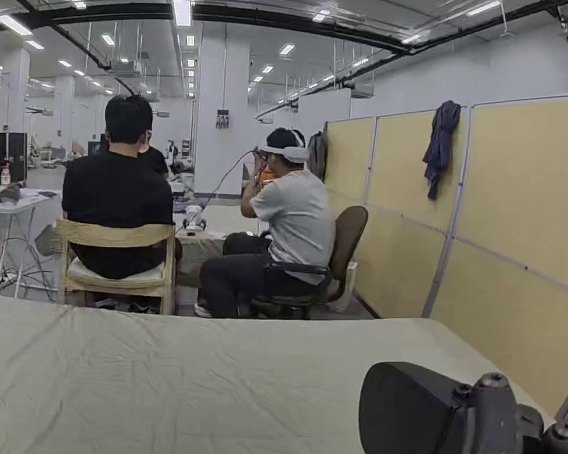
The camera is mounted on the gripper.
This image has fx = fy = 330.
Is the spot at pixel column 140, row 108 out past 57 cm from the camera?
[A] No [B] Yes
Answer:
B
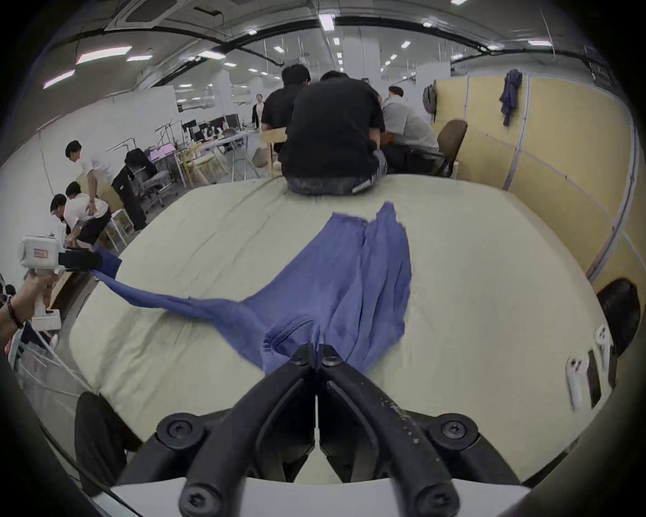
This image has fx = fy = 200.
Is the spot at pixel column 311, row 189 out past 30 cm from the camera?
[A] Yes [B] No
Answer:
A
